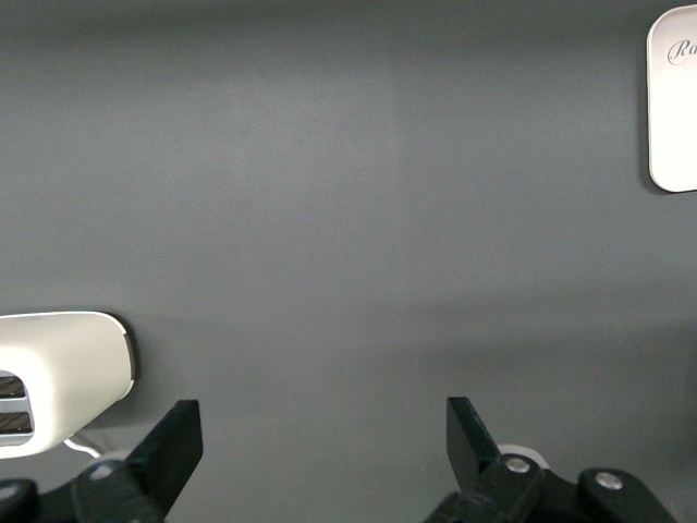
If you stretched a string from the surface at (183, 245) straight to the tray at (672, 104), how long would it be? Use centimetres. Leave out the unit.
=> 66.3
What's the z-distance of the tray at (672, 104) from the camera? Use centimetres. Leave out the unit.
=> 52.9
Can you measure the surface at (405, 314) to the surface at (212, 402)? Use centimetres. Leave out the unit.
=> 30.8
